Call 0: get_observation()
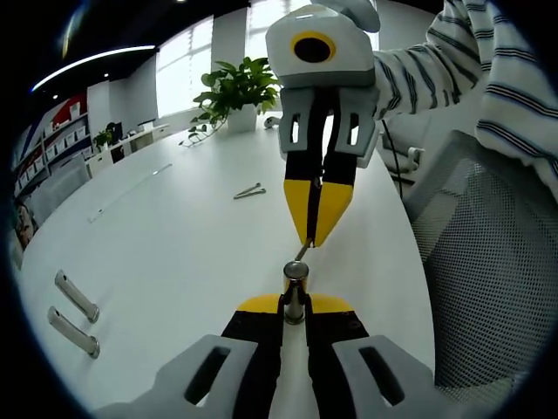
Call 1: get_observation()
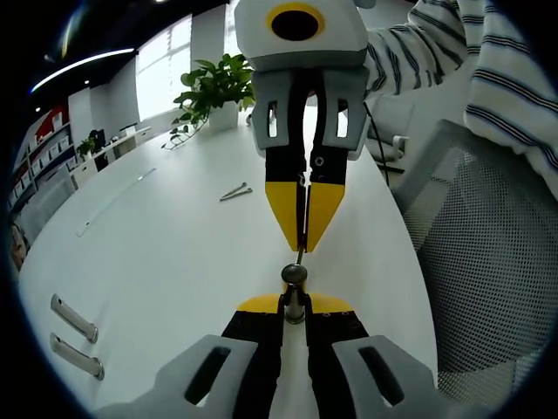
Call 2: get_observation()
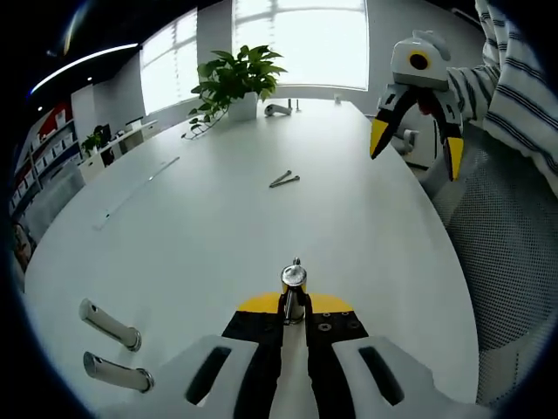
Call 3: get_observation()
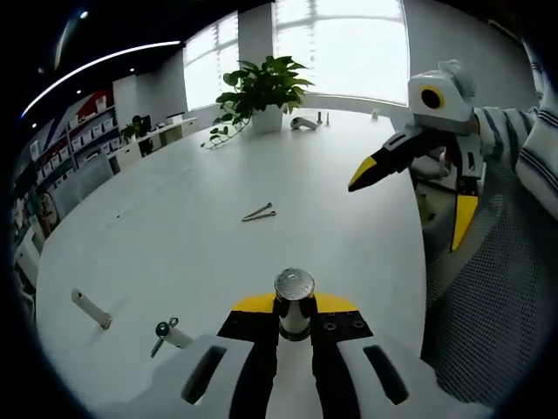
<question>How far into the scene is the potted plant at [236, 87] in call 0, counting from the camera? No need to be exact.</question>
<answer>602 mm.</answer>
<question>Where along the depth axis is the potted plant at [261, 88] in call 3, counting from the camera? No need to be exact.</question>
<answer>599 mm.</answer>
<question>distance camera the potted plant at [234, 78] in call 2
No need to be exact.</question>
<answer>557 mm.</answer>
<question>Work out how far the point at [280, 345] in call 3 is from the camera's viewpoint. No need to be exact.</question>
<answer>131 mm.</answer>
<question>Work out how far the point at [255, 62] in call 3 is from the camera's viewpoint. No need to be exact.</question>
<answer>2009 mm.</answer>
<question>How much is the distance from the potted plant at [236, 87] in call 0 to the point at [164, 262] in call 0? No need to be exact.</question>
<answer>719 mm.</answer>
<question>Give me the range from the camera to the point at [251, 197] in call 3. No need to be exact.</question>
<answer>324 mm.</answer>
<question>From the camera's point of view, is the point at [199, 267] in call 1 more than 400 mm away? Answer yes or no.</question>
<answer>No.</answer>
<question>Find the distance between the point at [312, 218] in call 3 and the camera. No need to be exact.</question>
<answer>270 mm.</answer>
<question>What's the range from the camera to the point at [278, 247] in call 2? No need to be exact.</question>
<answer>186 mm.</answer>
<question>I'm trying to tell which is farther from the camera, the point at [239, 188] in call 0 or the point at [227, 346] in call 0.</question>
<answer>The point at [239, 188] in call 0.</answer>
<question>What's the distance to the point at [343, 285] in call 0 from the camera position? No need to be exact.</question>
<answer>154 mm.</answer>
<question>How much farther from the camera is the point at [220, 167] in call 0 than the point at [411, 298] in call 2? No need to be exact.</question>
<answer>261 mm.</answer>
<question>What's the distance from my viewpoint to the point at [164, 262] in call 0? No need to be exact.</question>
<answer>167 mm.</answer>
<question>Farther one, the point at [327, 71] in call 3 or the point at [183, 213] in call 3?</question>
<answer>The point at [327, 71] in call 3.</answer>
